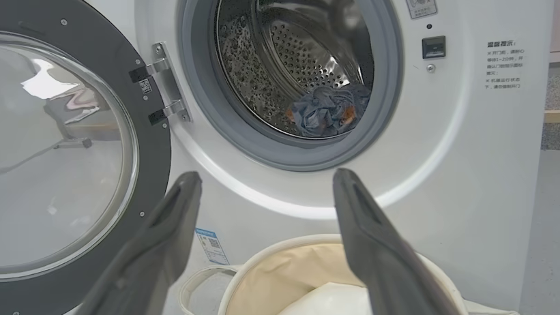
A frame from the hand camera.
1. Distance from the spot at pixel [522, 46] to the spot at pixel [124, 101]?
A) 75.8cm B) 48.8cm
B
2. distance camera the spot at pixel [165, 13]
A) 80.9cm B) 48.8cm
B
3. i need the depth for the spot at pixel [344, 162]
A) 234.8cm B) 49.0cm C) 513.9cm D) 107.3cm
B
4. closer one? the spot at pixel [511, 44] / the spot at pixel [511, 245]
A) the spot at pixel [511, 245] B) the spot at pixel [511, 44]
B
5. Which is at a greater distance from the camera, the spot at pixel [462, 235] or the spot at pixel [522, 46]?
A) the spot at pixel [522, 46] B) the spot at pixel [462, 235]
B
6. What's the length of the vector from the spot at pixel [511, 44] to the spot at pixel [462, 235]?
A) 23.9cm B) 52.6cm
A
